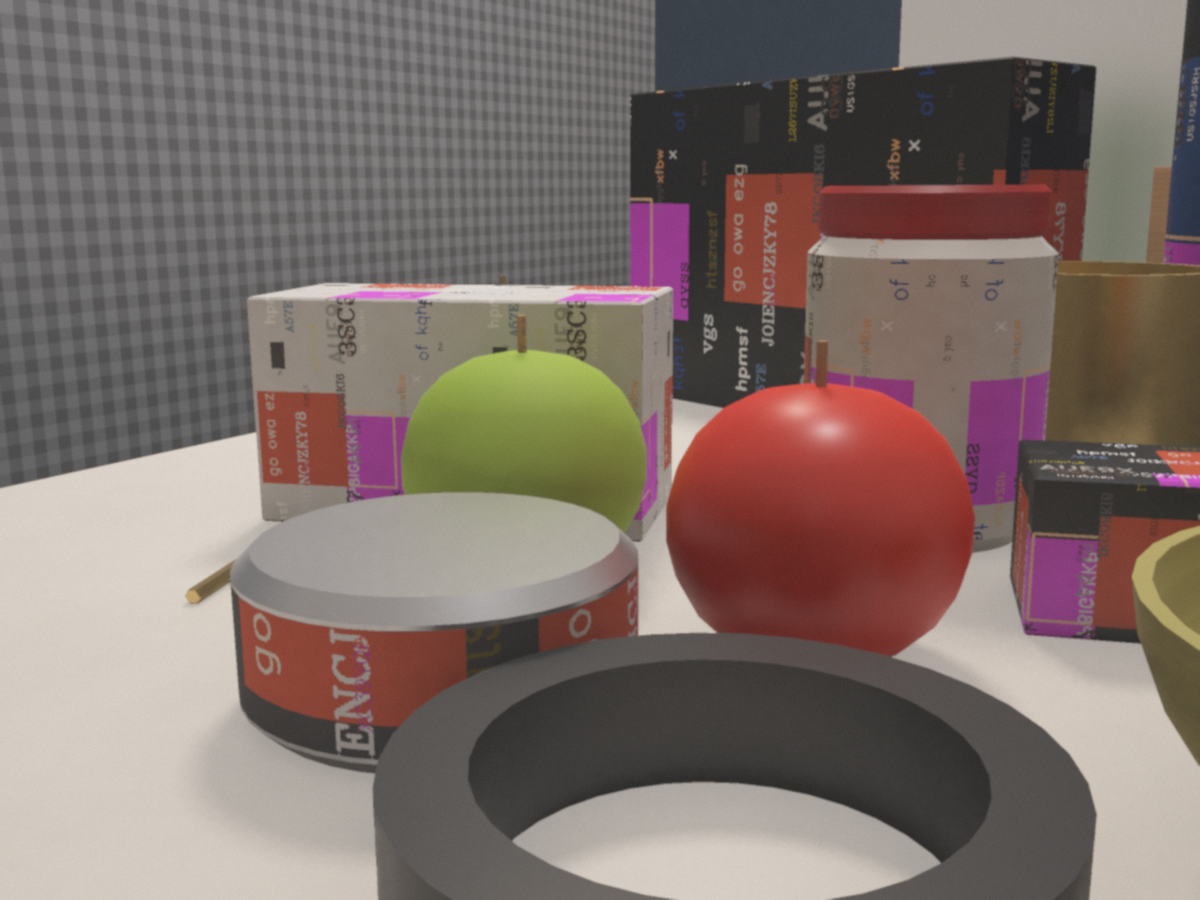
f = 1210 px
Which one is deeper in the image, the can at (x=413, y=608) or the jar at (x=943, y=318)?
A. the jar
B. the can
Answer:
A
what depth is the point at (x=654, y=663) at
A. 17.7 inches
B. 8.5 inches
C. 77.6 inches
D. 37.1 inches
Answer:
B
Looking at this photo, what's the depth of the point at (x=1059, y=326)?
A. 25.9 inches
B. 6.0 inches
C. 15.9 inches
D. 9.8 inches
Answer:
C
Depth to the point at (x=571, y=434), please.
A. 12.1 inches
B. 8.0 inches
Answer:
A
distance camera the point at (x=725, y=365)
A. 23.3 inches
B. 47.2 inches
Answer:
A
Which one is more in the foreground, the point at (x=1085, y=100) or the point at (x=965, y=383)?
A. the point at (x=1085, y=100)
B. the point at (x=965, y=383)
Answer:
B
